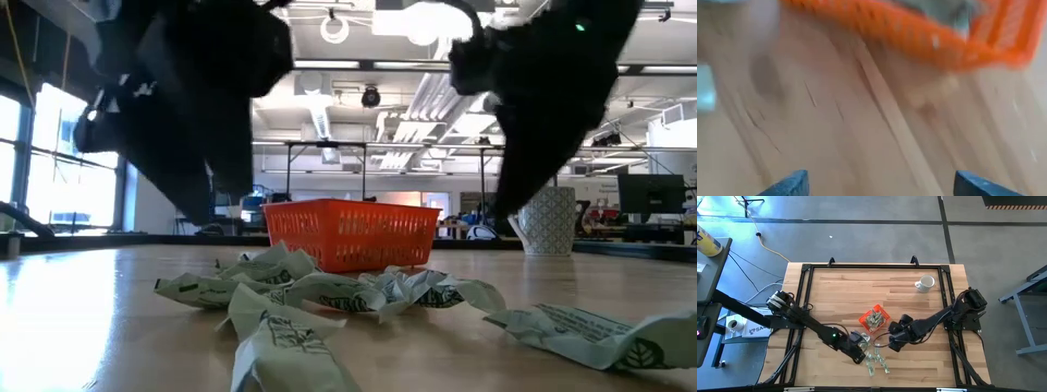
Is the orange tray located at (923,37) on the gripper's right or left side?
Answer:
Right
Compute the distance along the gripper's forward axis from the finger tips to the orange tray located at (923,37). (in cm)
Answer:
5.7 centimetres
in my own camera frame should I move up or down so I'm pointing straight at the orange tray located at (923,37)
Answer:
Up
